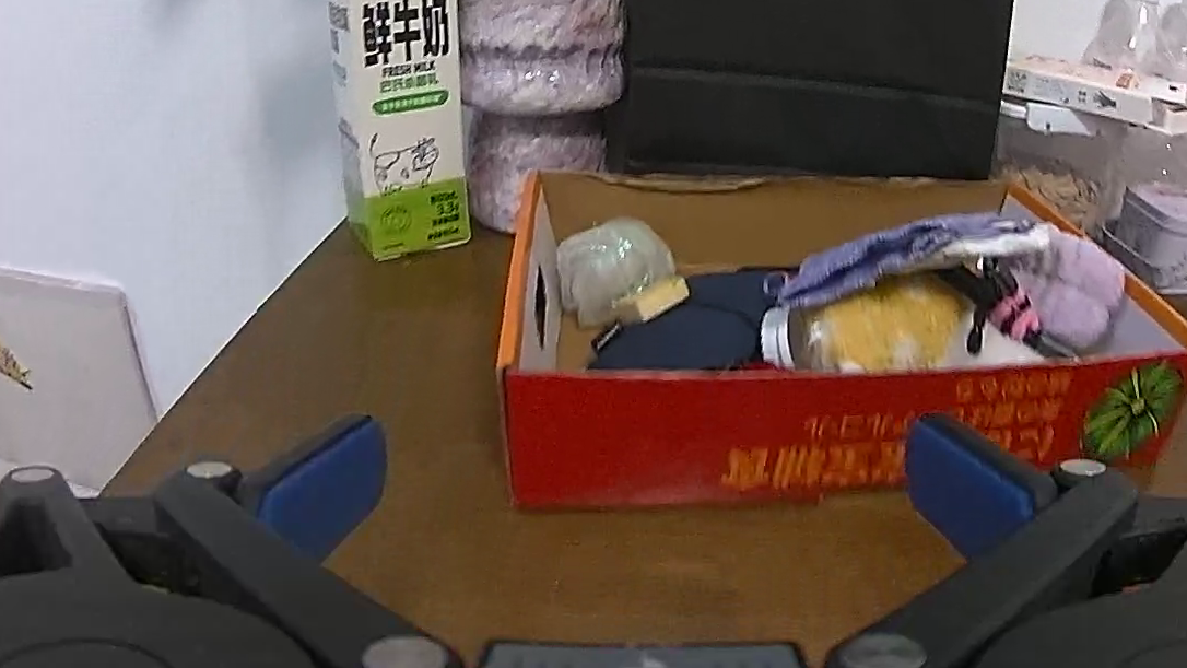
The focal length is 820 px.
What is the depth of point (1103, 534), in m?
0.08
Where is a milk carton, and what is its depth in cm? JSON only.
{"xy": [400, 82], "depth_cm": 49.5}
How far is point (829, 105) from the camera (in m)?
0.53
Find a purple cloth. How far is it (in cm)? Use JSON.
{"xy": [914, 246], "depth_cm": 34.9}
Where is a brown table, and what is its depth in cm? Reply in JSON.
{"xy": [302, 366], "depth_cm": 40.7}
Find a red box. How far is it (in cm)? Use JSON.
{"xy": [837, 432], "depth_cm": 31.2}
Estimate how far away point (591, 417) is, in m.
0.30
